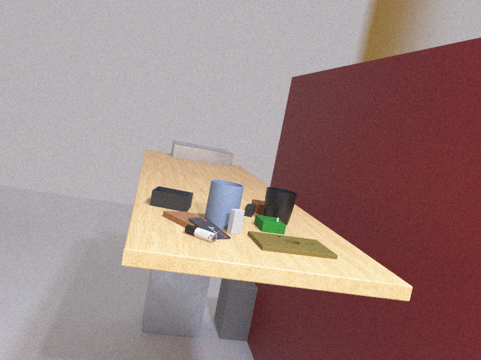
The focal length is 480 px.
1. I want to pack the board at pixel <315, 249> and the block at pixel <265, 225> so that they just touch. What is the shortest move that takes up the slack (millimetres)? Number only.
46
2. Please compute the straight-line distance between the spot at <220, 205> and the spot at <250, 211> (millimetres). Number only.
207
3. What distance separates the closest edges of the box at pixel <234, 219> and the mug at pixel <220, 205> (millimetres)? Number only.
22
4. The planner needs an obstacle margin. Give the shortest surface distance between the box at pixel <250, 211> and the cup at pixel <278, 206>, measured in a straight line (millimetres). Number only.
27
